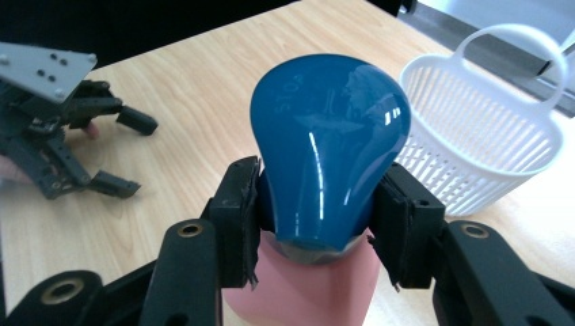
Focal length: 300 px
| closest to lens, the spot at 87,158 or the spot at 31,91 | spot at 31,91 |
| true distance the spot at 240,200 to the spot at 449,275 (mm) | 52 |
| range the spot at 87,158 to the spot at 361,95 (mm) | 353 |
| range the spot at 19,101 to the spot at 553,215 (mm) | 482 |
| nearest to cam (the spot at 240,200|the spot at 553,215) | spot at 240,200 |
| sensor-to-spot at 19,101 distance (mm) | 229 |
